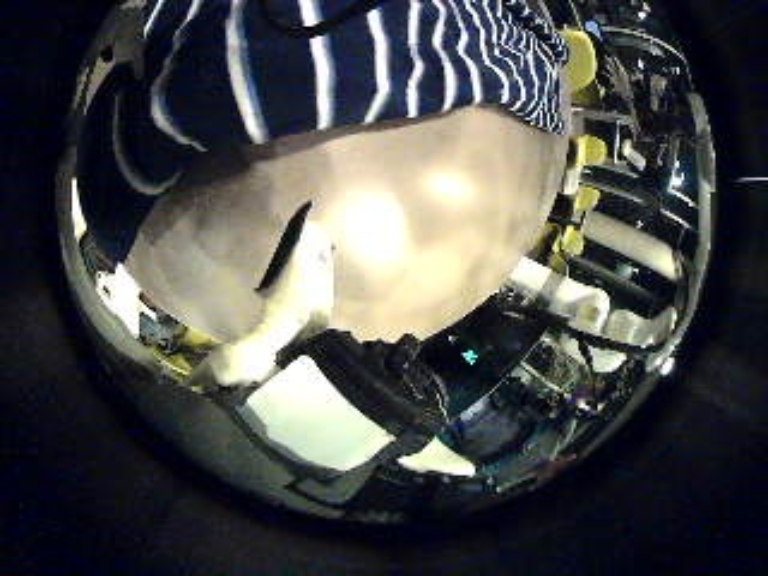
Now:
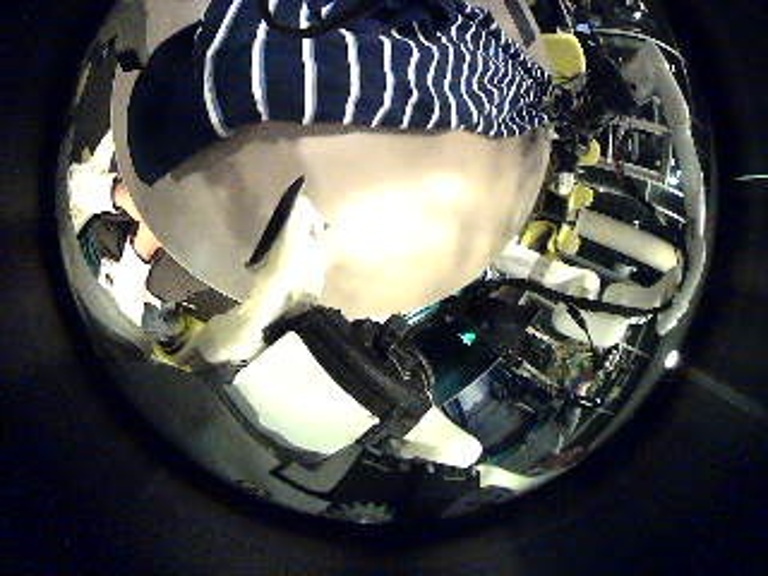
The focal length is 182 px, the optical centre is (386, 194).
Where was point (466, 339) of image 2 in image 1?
[468, 358]
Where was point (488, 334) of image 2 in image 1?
[492, 355]
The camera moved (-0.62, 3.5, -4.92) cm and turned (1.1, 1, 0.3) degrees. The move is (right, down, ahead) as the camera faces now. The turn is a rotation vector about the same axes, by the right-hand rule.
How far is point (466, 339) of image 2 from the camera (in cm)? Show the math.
Same point in image 1: (468, 358)
Lens distortion: too large to triangulate
Estimated depth: about 36.6 cm
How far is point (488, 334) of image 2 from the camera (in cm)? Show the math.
Same point in image 1: (492, 355)
Lens distortion: too large to triangulate
Estimated depth: about 33.5 cm
